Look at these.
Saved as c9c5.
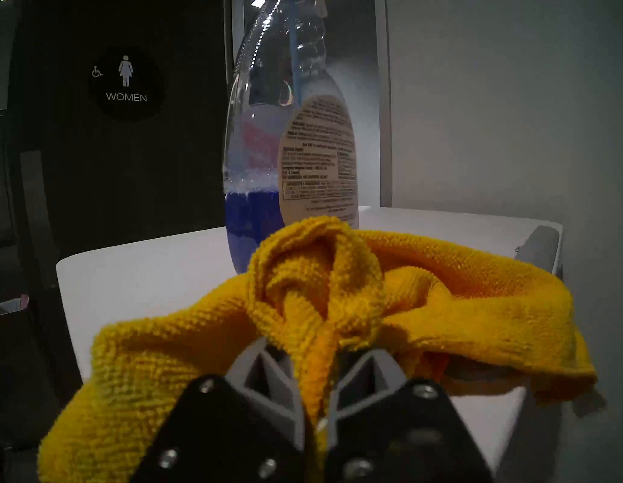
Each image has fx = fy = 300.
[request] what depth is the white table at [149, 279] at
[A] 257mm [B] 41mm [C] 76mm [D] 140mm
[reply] A
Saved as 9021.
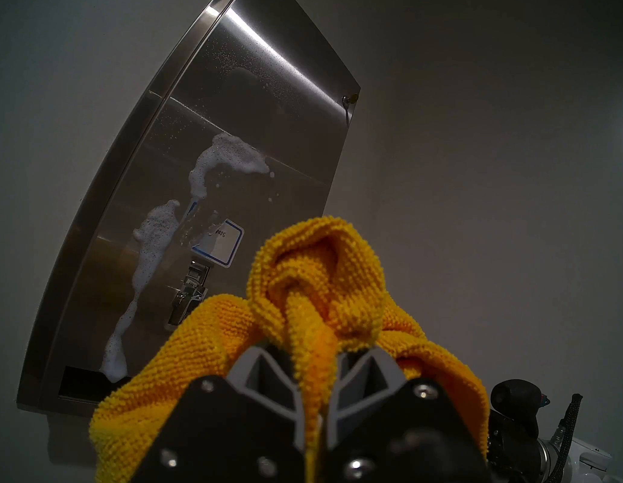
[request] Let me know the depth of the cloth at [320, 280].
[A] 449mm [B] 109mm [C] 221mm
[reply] B
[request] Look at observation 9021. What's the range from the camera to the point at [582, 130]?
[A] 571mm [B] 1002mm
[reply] A
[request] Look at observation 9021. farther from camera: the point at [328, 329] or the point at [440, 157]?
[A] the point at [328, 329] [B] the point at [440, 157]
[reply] B
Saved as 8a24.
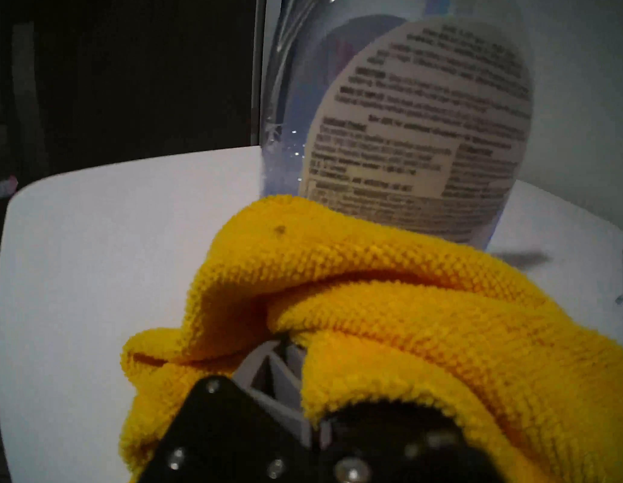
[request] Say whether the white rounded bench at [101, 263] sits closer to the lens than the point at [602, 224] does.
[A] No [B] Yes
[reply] B
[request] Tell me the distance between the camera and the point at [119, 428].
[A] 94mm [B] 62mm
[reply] A
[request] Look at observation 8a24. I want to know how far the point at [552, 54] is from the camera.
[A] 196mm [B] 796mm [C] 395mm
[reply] C
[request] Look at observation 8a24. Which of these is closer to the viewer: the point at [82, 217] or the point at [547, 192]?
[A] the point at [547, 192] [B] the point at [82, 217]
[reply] B
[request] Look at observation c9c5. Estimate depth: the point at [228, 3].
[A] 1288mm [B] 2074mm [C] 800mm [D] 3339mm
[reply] A
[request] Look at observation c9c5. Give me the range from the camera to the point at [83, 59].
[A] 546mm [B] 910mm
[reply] B
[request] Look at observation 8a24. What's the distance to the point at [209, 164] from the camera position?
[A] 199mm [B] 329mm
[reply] B
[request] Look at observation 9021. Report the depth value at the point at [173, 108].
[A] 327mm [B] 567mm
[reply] A
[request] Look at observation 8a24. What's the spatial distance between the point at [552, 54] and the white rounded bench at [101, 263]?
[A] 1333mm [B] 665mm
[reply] B
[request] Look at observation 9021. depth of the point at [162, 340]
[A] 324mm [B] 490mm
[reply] A
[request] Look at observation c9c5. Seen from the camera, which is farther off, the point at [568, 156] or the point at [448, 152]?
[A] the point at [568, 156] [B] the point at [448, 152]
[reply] B
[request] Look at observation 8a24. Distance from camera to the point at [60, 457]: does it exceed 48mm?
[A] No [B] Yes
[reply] B
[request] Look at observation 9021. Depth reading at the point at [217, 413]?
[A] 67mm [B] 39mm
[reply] A
